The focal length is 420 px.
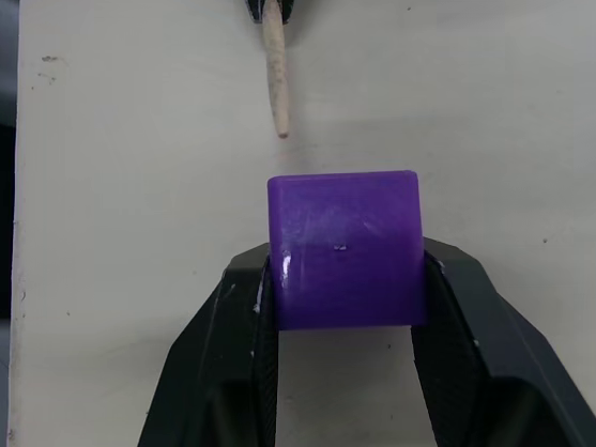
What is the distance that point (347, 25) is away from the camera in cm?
11.7

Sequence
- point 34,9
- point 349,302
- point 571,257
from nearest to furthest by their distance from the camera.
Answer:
1. point 349,302
2. point 571,257
3. point 34,9

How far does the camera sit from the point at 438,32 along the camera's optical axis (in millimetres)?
116

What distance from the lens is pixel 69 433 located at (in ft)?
0.31

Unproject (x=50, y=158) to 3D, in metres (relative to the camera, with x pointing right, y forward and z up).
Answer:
(-0.066, 0.112, 0.017)

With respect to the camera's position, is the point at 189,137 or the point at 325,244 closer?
the point at 325,244

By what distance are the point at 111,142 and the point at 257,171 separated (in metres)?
0.04

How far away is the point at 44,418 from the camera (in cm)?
9.6

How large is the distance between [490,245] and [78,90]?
0.385ft

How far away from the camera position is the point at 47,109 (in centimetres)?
11.5

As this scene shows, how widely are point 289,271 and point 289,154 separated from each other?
0.04 metres

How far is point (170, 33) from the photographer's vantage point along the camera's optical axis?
11.9cm

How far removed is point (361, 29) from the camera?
11.7cm

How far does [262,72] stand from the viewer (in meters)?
0.12

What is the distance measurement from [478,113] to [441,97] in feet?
0.04

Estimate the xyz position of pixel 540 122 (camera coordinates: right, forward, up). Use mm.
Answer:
(64, 109, 27)

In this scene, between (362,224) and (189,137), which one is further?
(189,137)

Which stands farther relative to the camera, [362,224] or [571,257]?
[571,257]

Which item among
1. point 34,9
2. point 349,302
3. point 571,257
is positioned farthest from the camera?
point 34,9

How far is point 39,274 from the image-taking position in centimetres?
10.4

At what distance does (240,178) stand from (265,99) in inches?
0.90

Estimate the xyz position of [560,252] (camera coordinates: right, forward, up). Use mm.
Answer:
(64, 101, -7)

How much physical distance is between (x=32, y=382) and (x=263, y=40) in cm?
10.5
